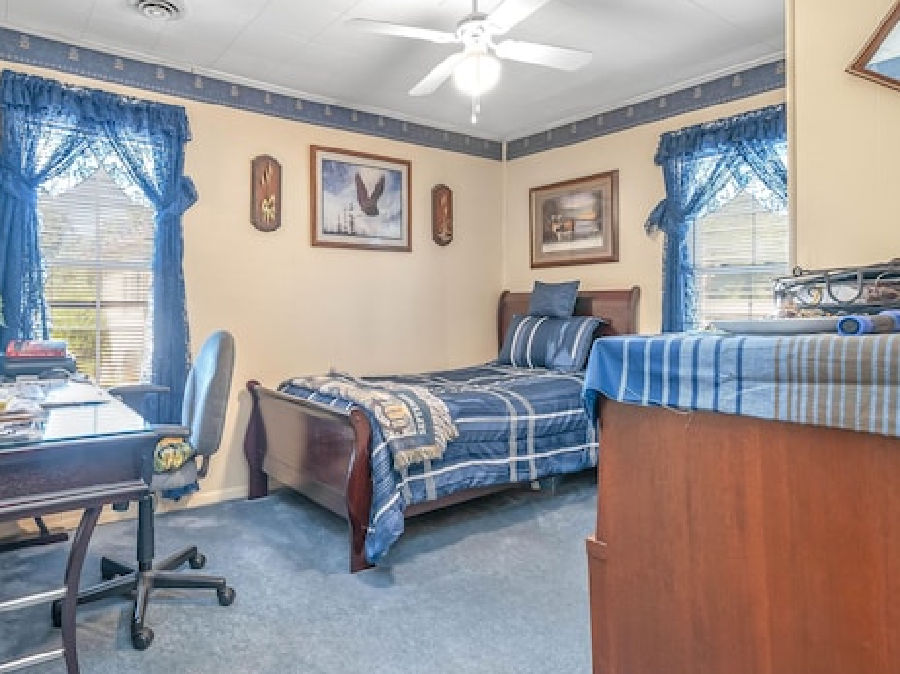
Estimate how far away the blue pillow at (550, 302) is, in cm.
444.5
